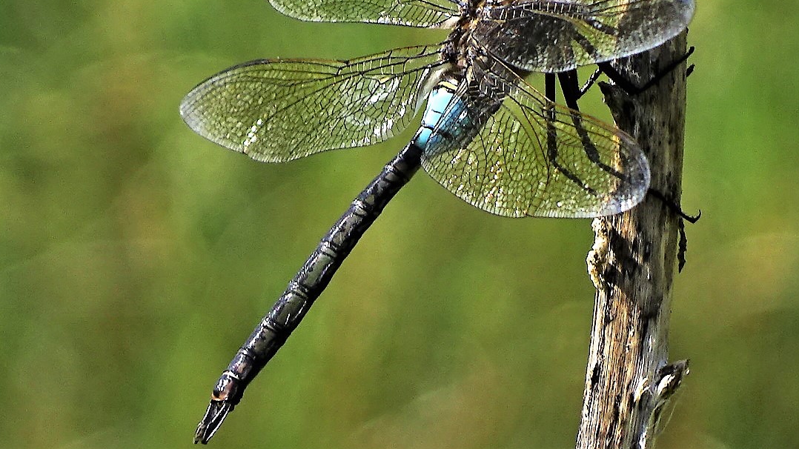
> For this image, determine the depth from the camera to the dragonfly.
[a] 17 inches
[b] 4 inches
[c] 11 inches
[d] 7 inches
d
